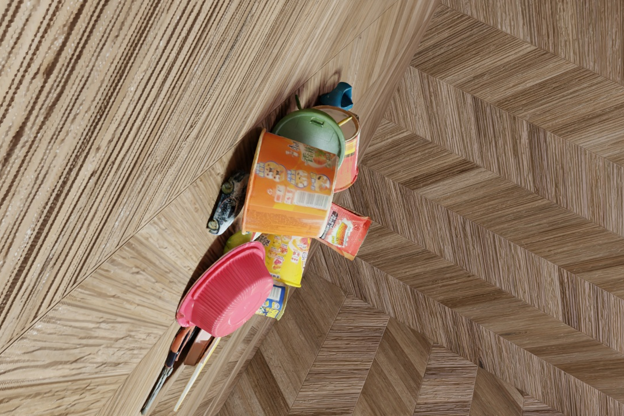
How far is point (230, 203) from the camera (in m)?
0.72
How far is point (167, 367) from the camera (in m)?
0.94
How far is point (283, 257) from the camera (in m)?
1.09
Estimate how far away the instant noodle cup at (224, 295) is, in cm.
88.1
